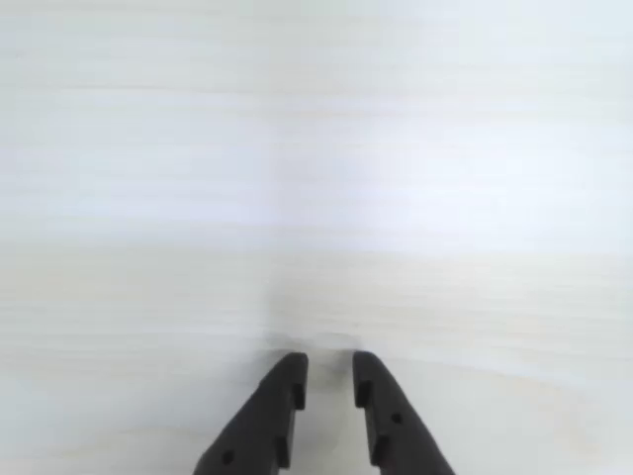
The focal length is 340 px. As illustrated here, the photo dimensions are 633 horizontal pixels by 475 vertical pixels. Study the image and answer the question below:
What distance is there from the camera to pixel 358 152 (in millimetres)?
132

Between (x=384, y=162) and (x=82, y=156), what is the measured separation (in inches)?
4.68

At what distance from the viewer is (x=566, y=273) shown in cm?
13.1

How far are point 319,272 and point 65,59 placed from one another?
0.132 metres

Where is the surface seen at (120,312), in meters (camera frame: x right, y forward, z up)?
(-0.068, 0.139, -0.021)

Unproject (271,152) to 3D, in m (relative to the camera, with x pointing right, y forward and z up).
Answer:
(-0.007, 0.134, 0.042)

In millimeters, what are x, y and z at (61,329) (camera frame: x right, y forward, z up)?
(-92, 140, -28)

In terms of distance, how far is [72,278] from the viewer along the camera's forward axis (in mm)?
139

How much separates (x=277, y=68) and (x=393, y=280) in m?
0.093

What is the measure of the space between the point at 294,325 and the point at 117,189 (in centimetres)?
8.9

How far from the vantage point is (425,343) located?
5.28 inches

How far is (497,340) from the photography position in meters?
0.133

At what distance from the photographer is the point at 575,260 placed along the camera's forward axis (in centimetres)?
13.0

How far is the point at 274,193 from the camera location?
13.4cm

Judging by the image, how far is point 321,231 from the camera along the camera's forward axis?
5.28 inches

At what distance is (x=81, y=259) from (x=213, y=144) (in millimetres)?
70

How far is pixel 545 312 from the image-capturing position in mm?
132

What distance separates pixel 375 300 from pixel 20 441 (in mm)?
159
